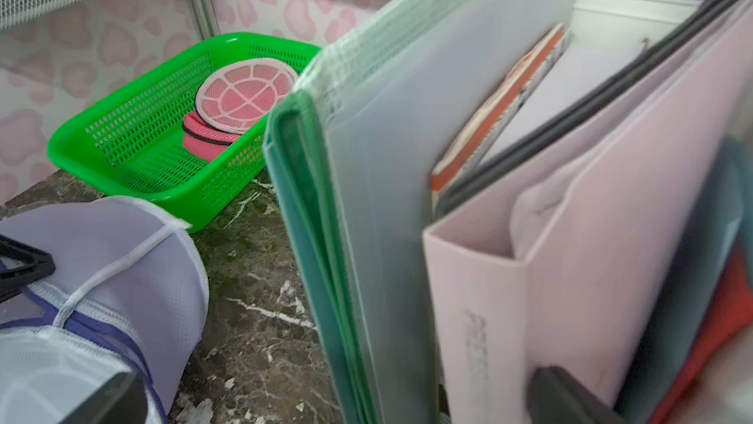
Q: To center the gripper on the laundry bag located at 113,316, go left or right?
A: Left.
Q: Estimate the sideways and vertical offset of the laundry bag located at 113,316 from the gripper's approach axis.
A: Left by 146mm, down by 111mm.
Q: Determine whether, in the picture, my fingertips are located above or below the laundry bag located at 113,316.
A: Below.
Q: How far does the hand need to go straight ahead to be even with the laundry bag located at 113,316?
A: 131mm.
